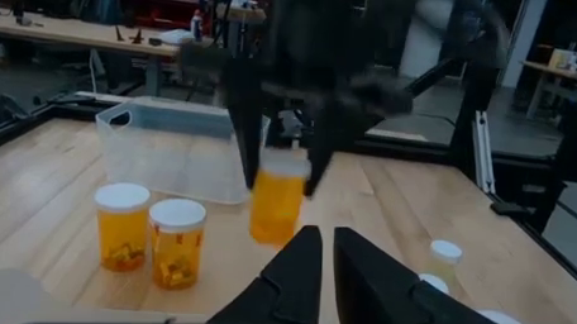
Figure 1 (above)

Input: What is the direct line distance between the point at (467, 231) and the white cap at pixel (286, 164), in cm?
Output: 32.9 cm
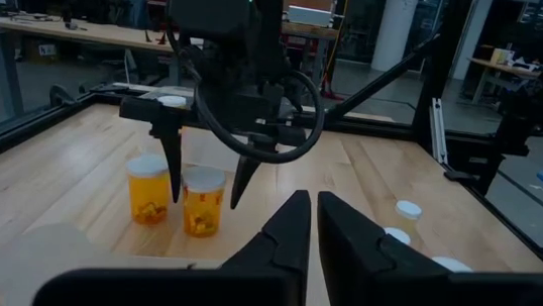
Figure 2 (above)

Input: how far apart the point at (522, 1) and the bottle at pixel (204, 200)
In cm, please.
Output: 566.5 cm
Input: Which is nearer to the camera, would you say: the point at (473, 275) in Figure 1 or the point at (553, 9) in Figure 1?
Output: the point at (473, 275) in Figure 1
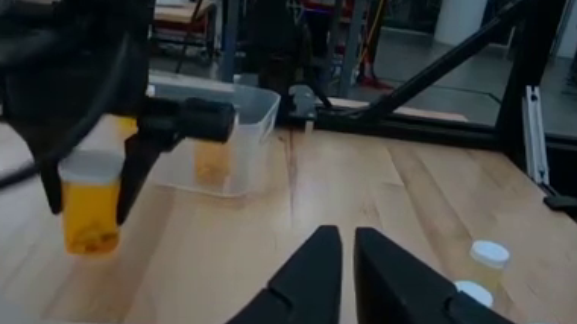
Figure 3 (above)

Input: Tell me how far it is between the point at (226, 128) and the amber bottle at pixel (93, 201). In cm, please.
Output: 10.9 cm
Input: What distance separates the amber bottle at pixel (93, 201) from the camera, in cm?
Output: 34.8 cm
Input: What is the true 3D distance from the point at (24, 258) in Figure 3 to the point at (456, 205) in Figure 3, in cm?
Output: 44.2 cm
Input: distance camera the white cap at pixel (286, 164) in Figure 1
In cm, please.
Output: 32.6 cm
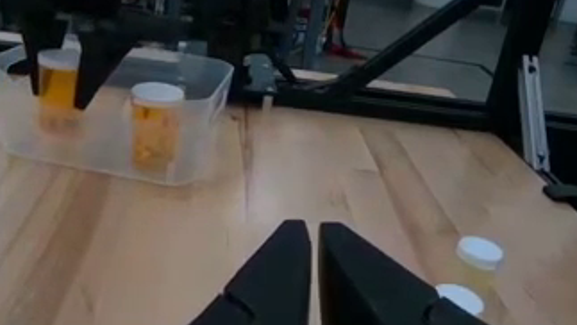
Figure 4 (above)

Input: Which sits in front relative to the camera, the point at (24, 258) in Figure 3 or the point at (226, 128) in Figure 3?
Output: the point at (226, 128) in Figure 3
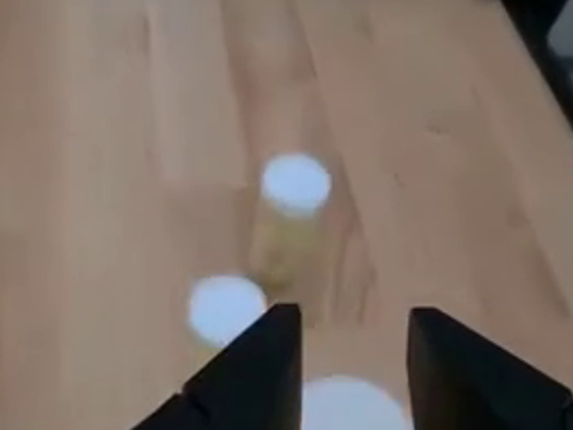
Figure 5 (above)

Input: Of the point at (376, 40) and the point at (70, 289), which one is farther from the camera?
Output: the point at (376, 40)
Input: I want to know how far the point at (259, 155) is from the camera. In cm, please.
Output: 37.2 cm
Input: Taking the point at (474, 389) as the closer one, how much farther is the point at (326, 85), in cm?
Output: 33.9 cm
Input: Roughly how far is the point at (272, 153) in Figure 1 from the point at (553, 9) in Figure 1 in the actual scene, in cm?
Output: 538.3 cm
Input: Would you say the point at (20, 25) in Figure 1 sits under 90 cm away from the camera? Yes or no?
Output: no
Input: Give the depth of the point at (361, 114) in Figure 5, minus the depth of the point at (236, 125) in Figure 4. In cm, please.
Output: -26.4 cm
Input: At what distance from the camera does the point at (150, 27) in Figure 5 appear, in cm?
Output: 41.9 cm
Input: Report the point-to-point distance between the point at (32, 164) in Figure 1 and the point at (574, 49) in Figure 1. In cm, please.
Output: 549.4 cm
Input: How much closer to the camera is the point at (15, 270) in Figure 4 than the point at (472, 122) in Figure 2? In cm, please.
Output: 312.1 cm
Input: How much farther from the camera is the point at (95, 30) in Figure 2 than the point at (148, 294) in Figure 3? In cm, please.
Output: 204.9 cm
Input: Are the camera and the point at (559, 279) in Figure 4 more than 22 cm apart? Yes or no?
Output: yes
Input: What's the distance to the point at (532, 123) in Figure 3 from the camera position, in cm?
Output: 72.4 cm
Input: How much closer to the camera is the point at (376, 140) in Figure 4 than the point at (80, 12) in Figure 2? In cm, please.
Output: 250.7 cm
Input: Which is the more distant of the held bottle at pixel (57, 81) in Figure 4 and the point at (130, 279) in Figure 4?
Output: the held bottle at pixel (57, 81) in Figure 4
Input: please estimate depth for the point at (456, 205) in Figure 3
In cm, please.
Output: 57.1 cm
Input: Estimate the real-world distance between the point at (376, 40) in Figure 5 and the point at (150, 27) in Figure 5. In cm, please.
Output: 14.2 cm
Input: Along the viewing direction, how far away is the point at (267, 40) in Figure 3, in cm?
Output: 67.4 cm
